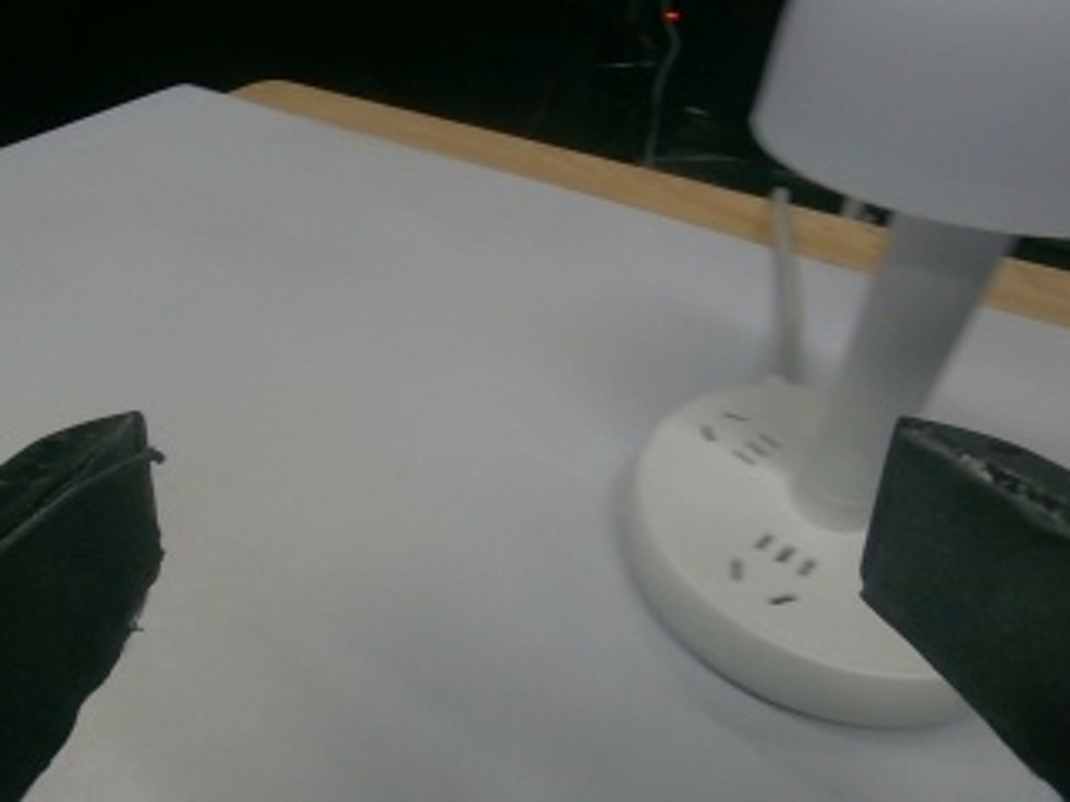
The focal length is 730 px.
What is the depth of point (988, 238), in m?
0.15
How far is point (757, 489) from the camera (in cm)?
22.4
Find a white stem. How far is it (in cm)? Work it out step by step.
Position in the image: (944, 258)
Endpoints: (850, 347), (930, 388)
Span in pixels = √((930 − 850)² + (388 − 347)²) = 90 px
Real span ≈ 2.1 cm
Depth = focal length × real span / span in pixels = 730 × 2.1 / 90 = 17.0 cm
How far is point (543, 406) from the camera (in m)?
0.30
